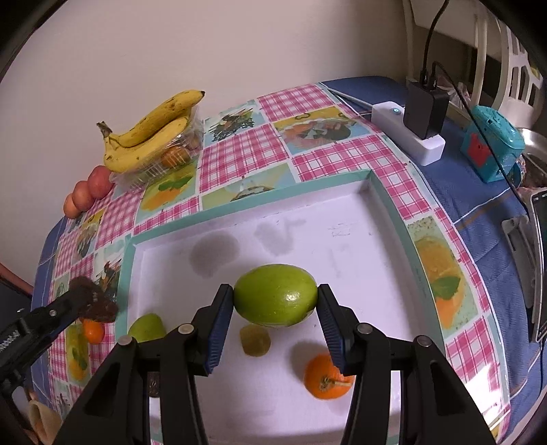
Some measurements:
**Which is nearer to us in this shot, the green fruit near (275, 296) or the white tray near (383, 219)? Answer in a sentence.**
Between the green fruit near (275, 296) and the white tray near (383, 219), the one that comes first in depth is the green fruit.

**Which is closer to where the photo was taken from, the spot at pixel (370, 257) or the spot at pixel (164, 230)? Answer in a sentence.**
Comparing the spot at pixel (370, 257) with the spot at pixel (164, 230), the nearer to the camera is the spot at pixel (370, 257).

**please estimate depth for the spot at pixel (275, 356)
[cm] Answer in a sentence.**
The spot at pixel (275, 356) is at a depth of 14.8 cm.

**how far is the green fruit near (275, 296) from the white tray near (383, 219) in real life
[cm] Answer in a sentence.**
The distance separating the white tray near (383, 219) and the green fruit near (275, 296) is roughly 13.1 cm.

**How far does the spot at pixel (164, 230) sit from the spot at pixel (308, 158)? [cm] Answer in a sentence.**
The spot at pixel (164, 230) lies at a distance from the spot at pixel (308, 158) of about 18.7 cm.

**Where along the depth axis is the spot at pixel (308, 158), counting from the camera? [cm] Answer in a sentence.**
Looking through the camera, the spot at pixel (308, 158) is about 23.3 cm away.

